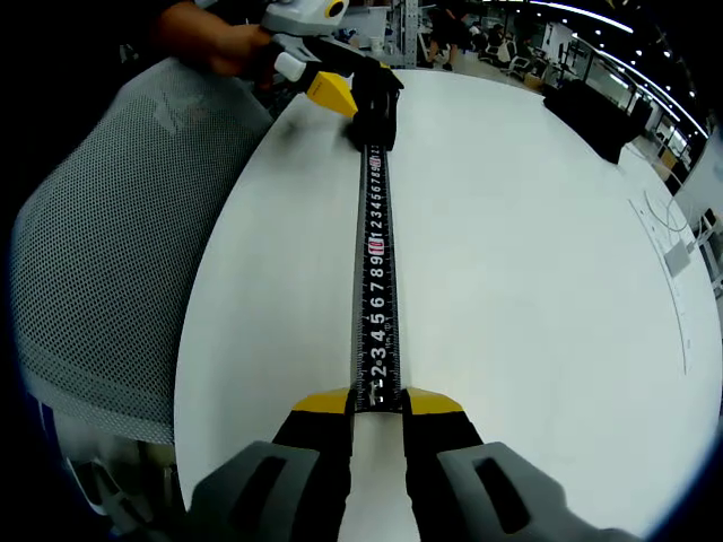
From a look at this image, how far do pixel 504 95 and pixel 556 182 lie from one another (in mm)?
325

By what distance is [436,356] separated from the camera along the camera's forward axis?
0.134 metres

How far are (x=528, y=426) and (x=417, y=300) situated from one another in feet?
0.379

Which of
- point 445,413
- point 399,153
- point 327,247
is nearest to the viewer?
point 445,413

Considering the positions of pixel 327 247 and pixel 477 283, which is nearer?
pixel 477 283

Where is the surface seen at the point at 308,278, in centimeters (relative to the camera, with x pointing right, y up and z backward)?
(-4.3, -0.1, -16.3)

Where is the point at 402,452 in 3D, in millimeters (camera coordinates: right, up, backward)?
(18, -99, -108)

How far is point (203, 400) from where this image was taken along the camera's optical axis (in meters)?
0.123

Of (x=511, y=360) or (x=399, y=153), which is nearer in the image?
(x=511, y=360)

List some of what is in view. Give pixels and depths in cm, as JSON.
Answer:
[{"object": "blade", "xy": [377, 260], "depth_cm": 15.3}]

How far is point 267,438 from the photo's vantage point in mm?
113

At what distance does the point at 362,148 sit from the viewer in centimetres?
22.5

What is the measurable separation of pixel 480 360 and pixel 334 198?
169 millimetres

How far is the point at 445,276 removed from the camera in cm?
15.8

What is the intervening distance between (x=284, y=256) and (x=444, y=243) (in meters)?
0.120

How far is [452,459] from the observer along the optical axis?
52mm

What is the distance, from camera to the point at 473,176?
20.6cm

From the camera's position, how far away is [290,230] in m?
0.184
